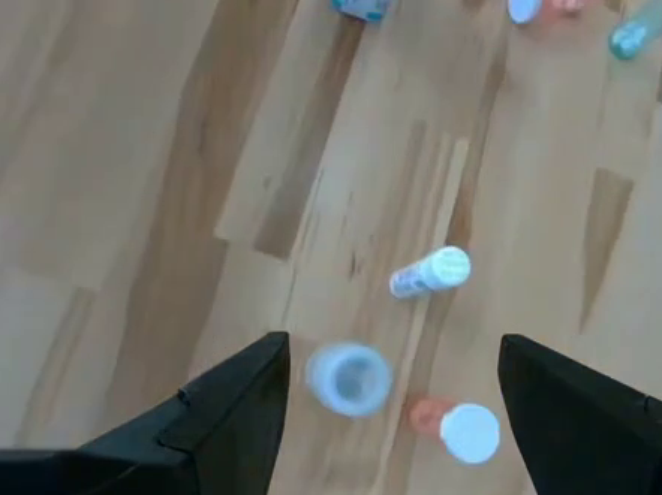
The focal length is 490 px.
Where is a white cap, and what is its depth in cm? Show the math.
Position in the image: (471, 423)
Opposite edges: (470, 404), (470, 464)
Size in the image = 464 - 404 = 60 px
Real size ~ 2.7 cm
Depth = focal length * real size / size in the image = 490 * 2.7 / 60 = 22.1 cm
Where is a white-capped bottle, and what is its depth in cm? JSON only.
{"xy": [438, 274], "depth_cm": 22.3}
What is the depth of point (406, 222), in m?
0.30
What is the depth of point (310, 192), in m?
0.29
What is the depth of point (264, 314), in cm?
27.4
